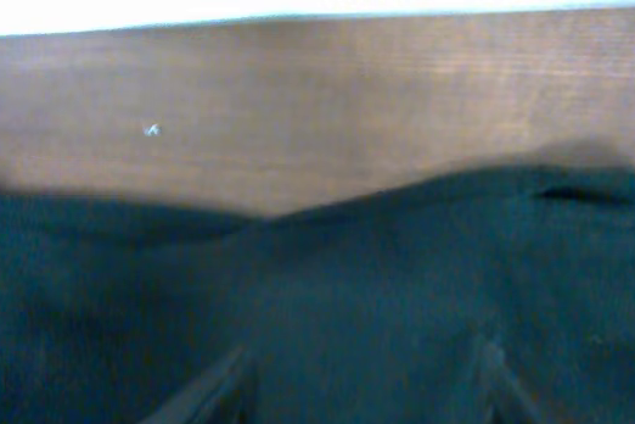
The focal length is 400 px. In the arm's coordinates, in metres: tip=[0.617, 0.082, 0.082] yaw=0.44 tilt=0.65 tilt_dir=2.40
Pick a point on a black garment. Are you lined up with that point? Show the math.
Black garment: pixel (433, 305)
Going straight down, the gripper lands at: (406, 326)
Offset right in the picture ≈ 0.012 m
Offset up in the picture ≈ 0.010 m
Picture right, in the arm's axes = (cos(yaw), sin(yaw)) = (cos(0.44), sin(0.44)) = (0.905, 0.426)
Picture up, in the arm's axes = (-sin(yaw), cos(yaw)) = (-0.426, 0.905)
Move = offset right × picture right + offset up × picture up = 0.012 × (0.905, 0.426) + 0.010 × (-0.426, 0.905) = (0.007, 0.014) m
Goal = tip + move = (0.617, 0.082) + (0.007, 0.014) = (0.624, 0.096) m
Distance to move = √(0.007² + 0.014²) = 0.016 m
Lined up (within 0.02 m)? 0.016 < 0.02, so yes
